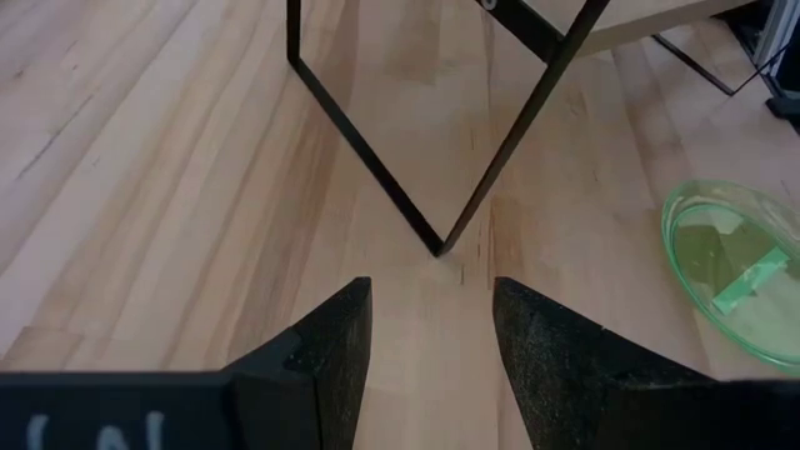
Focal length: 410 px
Given the gripper's current pointing direction, how far ahead of the fingertips is the green plate at pixel (729, 229)?
[A] 0.050 meters
[B] 0.205 meters
[C] 0.024 meters
[D] 0.101 meters
B
Does the end effector need a leftward or rightward shift to align with the green plate at pixel (729, 229)?
[A] left
[B] right
B
